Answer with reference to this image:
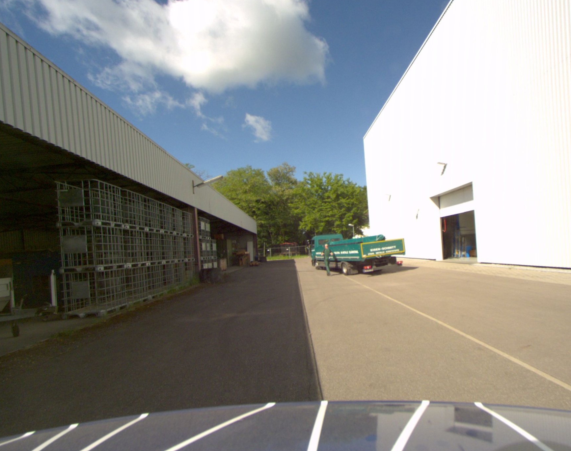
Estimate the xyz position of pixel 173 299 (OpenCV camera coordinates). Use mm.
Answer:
(-3980, 2746, 11416)

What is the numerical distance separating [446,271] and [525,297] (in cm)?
683

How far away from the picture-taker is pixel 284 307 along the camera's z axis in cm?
856

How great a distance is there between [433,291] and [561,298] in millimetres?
3398

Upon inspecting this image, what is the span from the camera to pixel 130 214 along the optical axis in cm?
998

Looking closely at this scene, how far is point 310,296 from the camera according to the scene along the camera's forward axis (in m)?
10.1

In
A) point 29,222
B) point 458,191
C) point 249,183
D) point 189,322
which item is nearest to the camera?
point 189,322

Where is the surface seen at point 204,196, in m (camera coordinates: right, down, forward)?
(-4.39, -1.57, 17.86)

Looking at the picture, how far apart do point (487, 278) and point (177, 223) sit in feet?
42.2

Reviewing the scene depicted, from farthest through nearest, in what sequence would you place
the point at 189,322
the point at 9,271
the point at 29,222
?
the point at 29,222
the point at 9,271
the point at 189,322

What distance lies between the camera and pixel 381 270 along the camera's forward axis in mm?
14407

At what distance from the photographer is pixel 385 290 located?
34.7 ft

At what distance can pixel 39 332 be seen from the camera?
24.3 feet

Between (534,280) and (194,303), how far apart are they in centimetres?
1149

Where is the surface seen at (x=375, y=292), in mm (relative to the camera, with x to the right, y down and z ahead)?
(3305, 2432, 10349)

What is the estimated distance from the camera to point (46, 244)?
26.2 m

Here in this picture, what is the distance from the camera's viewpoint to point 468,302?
721 centimetres

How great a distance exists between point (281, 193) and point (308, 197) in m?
7.15

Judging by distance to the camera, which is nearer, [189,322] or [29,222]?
[189,322]

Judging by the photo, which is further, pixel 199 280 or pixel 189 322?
pixel 199 280

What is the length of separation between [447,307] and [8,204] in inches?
832

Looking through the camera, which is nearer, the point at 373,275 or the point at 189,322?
the point at 189,322

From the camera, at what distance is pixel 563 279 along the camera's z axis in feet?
27.6
